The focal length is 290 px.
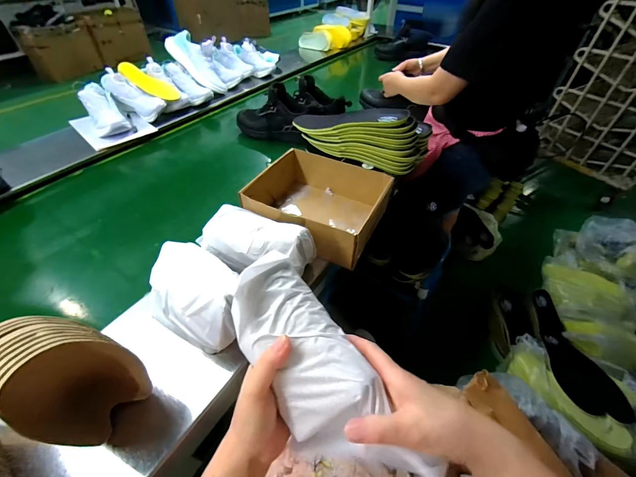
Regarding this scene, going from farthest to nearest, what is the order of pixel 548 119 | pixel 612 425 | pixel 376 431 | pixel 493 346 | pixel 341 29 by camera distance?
1. pixel 548 119
2. pixel 341 29
3. pixel 493 346
4. pixel 612 425
5. pixel 376 431

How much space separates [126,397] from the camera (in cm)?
40.5

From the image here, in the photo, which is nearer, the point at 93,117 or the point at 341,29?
the point at 93,117

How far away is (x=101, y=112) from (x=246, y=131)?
16.71 inches

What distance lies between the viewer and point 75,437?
37.0cm

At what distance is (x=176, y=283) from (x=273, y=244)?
0.519 feet

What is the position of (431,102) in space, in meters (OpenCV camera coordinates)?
(0.303, -0.362, 0.784)

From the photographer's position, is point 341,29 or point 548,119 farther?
point 548,119

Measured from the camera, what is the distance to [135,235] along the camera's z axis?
66.9cm

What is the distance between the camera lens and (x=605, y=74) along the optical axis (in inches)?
57.72

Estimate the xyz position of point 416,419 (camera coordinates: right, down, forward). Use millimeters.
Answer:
(82, 151, 245)

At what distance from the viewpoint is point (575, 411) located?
0.773 m

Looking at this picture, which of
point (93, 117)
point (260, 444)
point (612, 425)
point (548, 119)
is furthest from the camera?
point (548, 119)

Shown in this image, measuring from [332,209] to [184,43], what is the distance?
87.1 centimetres

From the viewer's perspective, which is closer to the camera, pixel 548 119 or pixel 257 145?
pixel 257 145

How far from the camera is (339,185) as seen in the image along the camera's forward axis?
2.359 feet

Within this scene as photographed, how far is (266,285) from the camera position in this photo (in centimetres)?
31.1

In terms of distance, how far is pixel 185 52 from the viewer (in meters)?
1.053

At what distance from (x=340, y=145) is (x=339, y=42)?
122.6cm

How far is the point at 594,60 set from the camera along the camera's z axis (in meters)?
1.474

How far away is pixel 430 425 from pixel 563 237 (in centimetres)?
165.1

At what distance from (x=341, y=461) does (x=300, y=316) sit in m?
0.310

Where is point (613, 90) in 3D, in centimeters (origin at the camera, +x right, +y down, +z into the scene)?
(147.8, -73.8, 146.8)
